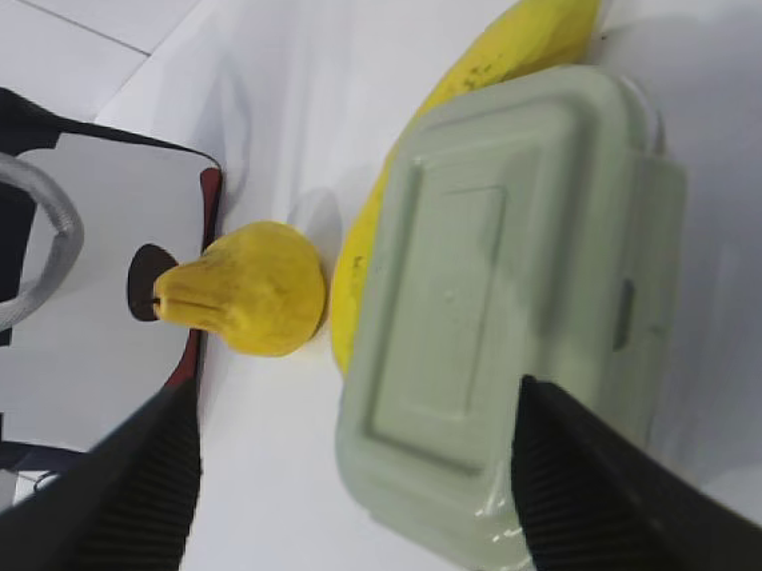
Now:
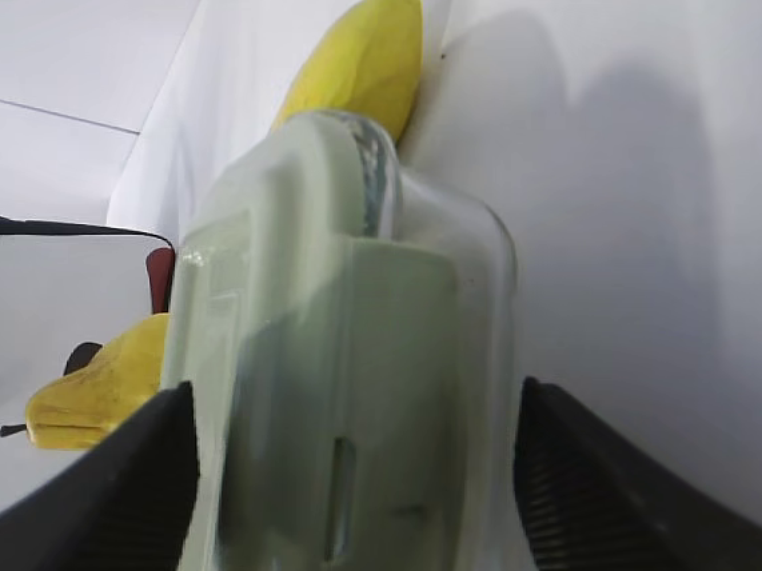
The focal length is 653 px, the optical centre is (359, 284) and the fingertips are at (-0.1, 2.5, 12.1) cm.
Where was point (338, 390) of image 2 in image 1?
[628, 250]
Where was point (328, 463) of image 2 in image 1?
[619, 295]
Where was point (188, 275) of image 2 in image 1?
[415, 178]
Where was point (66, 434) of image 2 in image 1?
[192, 310]
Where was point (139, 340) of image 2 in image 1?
[256, 238]
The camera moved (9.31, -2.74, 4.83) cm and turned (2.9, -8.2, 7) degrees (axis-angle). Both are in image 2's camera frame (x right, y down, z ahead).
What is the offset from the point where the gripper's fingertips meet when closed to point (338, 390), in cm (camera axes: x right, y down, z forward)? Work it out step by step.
In image 1: (628, 250)
Lens distortion: small
Without the rotation = (628, 250) rotated by (-2.9, 8.2, -7) degrees = (739, 241)
Shift in x = 739 - 338 = 401 px
Pixels from centre = 739 - 359 = 380 px
Depth = (focal length · move right - pixels from centre · move ahead) / shift = (653 · 9.31 - 380 · 4.83) / 401 = (6079.43 - 1835.4) / 401 = 4244.03 / 401 = 10.6 cm
Right of the camera = (x - centre x) · depth / focal length = (338 - 359) · 10.6 / 653 = -0.3 cm
Down from the camera = (y - centre y) · depth / focal length = (390 - 284) · 10.6 / 653 = 1.7 cm
Offset = (right, down, depth) - fingertips = (-0.3, 1.7, 10.6) - (-0.1, 2.5, 12.1) = (-0.2, -0.8, -1.5) cm
Between the fingers? maybe
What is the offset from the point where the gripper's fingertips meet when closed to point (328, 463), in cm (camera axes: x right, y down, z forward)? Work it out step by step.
In image 1: (619, 295)
Lens distortion: small
Without the rotation = (619, 295) rotated by (-2.9, 8.2, -7) degrees = (736, 290)
Shift in x = 736 - 328 = 408 px
Pixels from centre = 736 - 359 = 377 px
Depth = (focal length · move right - pixels from centre · move ahead) / shift = (653 · 9.31 - 377 · 4.83) / 408 = (6079.43 - 1820.91) / 408 = 4258.52 / 408 = 10.4 cm
Right of the camera = (x - centre x) · depth / focal length = (328 - 359) · 10.4 / 653 = -0.5 cm
Down from the camera = (y - centre y) · depth / focal length = (463 - 284) · 10.4 / 653 = 2.9 cm
Offset = (right, down, depth) - fingertips = (-0.5, 2.9, 10.4) - (-0.1, 2.5, 12.1) = (-0.4, 0.4, -1.7) cm
Between the fingers? yes
